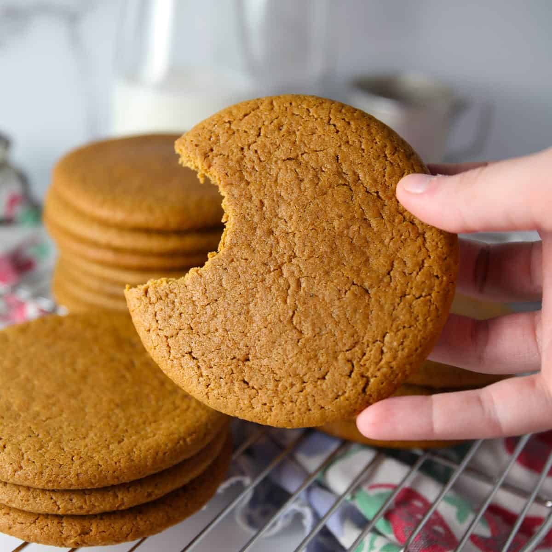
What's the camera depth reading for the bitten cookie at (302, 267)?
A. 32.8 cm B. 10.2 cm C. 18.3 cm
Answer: A. 32.8 cm
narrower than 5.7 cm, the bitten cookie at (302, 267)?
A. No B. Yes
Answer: A. No
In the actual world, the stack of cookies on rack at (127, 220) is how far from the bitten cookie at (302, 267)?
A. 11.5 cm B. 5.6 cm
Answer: A. 11.5 cm
